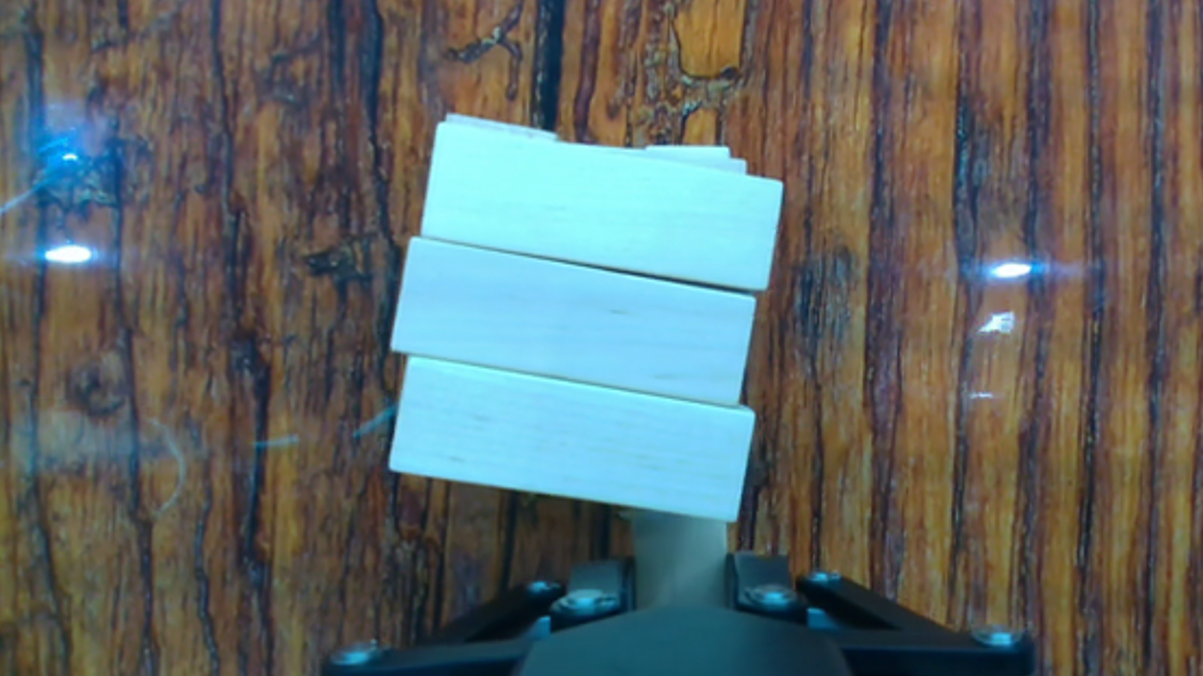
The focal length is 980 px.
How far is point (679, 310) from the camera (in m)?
0.21
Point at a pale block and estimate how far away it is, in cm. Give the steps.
Pixel: (503, 430)
Edges: (399, 413), (744, 466)
Span in the image = sqrt((744 - 399)^2 + (466 - 413)^2) = 349 px
Actual span ≈ 7.5 cm
Distance = focal length * actual span / span in the image = 980 * 7.5 / 349 = 21.1 cm
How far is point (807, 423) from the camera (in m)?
0.30
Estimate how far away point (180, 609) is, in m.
0.29
